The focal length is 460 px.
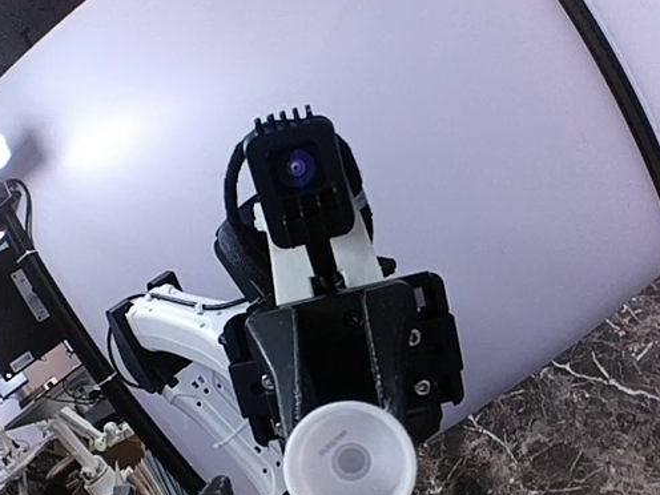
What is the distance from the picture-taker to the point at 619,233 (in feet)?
2.275

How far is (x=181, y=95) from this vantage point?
2.126 feet

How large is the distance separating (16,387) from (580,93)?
445.3 centimetres

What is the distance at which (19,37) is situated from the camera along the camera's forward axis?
2.330 metres

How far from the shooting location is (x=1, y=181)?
634 millimetres

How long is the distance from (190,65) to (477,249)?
0.527m

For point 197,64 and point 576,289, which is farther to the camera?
point 576,289

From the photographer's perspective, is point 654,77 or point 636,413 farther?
point 654,77

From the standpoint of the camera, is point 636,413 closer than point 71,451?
Yes

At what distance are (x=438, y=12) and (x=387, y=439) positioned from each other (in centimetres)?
71.3

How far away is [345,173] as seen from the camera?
18.4 cm

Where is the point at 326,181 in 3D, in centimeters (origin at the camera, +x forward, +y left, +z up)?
(18.1, 0.1, 2.6)

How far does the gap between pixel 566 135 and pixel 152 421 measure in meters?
0.857

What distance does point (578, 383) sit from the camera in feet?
1.867

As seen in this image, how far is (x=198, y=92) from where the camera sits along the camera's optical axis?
648 millimetres

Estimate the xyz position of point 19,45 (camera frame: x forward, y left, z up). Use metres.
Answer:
(2.347, 2.058, 1.353)

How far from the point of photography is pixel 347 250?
8.06 inches

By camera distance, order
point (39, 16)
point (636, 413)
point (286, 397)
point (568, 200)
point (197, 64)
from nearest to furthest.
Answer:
point (286, 397) < point (636, 413) < point (197, 64) < point (568, 200) < point (39, 16)

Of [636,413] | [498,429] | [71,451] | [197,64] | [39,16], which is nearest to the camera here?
[636,413]

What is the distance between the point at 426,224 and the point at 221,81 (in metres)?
0.379

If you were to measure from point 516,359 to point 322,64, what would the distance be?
571mm

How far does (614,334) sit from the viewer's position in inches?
23.93

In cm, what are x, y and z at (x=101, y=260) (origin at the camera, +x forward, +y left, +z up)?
(67.7, 36.9, -1.8)
